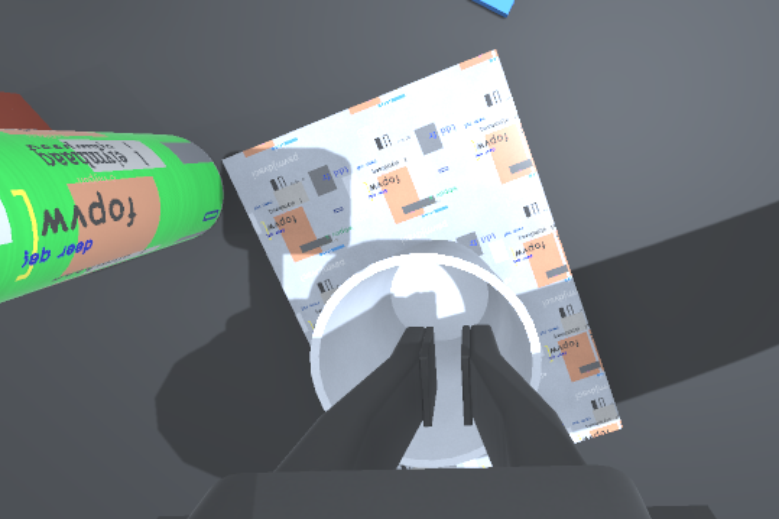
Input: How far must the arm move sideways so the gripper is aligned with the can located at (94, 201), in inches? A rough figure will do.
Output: Just about 5 in left.
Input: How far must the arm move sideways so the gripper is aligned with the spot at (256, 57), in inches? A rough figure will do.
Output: Just about 4 in left.
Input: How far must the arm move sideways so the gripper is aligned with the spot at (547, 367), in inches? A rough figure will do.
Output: Just about 2 in right.
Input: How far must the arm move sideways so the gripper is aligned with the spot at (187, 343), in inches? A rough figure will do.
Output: Just about 6 in left.
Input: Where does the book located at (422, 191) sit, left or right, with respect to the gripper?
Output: It's left for the book located at (422, 191).
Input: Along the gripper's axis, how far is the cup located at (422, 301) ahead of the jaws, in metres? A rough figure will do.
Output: 0.08 m from the fingertips.
